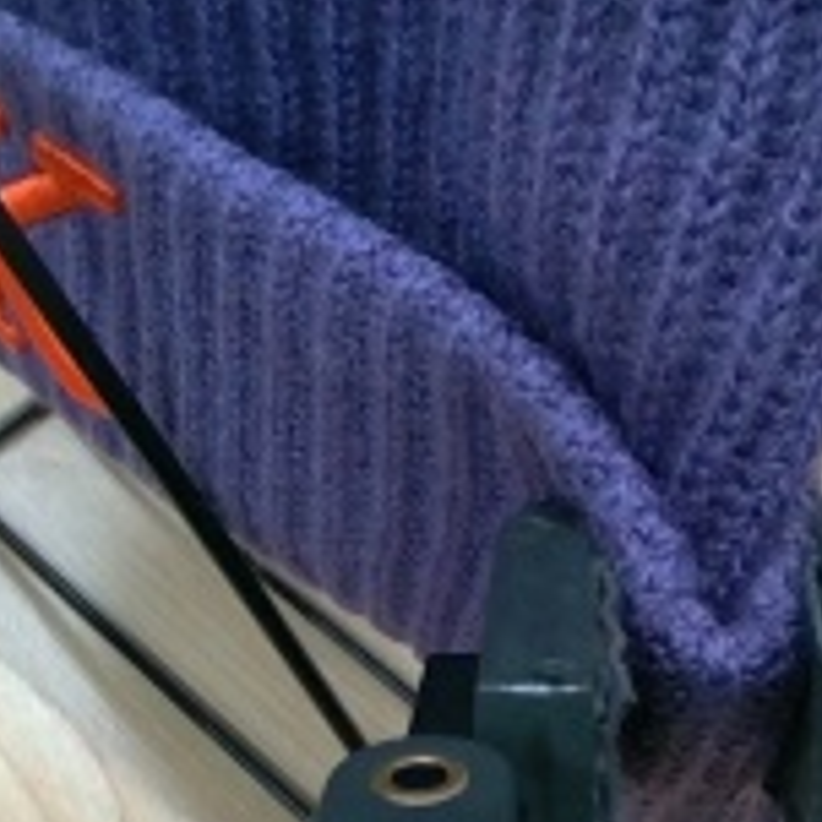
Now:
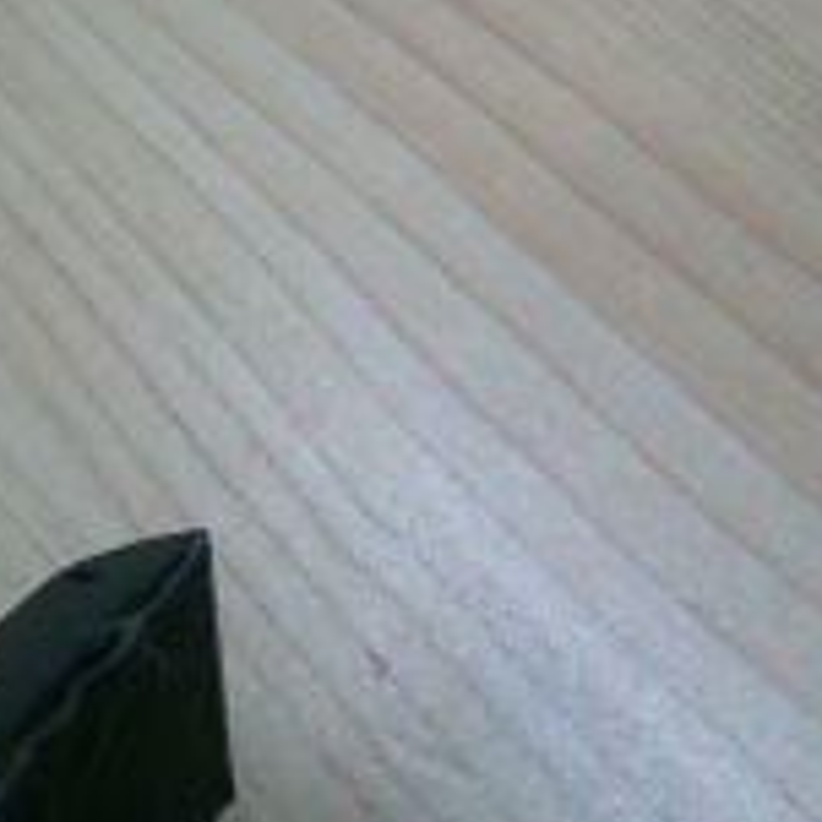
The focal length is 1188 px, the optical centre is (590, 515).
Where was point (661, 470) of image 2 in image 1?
out of view
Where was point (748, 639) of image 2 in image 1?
out of view
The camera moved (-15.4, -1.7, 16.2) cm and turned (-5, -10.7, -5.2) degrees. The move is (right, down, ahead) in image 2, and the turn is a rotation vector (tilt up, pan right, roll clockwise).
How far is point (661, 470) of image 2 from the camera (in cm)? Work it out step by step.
Match in image 1: out of view, so can't triangulate
Estimated depth ≈ 12.8 cm
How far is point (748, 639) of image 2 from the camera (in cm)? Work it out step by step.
Match in image 1: out of view, so can't triangulate
Estimated depth ≈ 11.8 cm
